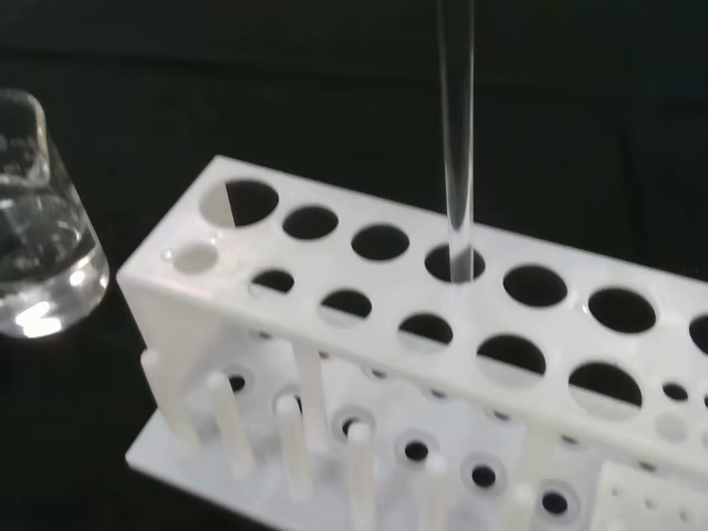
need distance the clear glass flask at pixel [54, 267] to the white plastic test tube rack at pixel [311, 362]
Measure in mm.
I'd say 155 millimetres.
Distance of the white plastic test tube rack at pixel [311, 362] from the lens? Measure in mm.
The white plastic test tube rack at pixel [311, 362] sits about 231 millimetres away.
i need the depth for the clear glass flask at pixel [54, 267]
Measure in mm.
Estimated at 317 millimetres.
